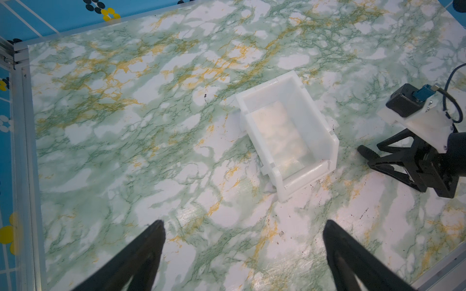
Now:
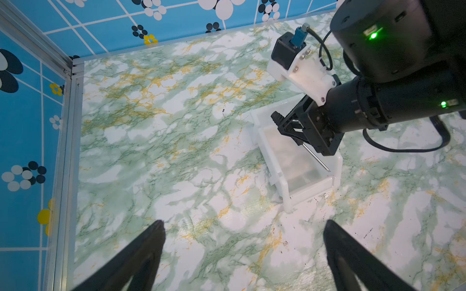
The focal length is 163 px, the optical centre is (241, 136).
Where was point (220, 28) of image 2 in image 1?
out of view
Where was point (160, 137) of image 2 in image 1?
[134, 132]
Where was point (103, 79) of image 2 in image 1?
[56, 67]
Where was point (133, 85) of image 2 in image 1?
[94, 73]
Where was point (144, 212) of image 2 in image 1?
[124, 219]
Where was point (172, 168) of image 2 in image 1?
[152, 166]
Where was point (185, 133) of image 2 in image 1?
[162, 125]
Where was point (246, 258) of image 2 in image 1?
[242, 253]
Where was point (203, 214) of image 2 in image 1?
[191, 214]
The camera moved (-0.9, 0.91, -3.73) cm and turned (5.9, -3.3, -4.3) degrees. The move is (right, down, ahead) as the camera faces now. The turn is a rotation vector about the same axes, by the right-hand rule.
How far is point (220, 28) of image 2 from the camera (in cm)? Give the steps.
Match in image 1: out of view, so can't triangulate
Depth ≈ 53.7 cm
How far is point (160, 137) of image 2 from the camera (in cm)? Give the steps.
Match in image 1: (134, 132)
Lens distortion: small
Without the rotation = (134, 132) rotated by (-5.9, 3.3, 4.3) degrees = (147, 141)
Disparity in x = 147 - 160 = -13 px
Pixels from centre = 147 - 241 = -94 px
Depth = (focal length * move right - pixels from centre * move ahead) / disparity = (163 * (-0.9) - (-94) * (-3.73)) / (-13) = (-146.7 - 350.62) / (-13) = -497.32 / (-13) = 38.3 cm
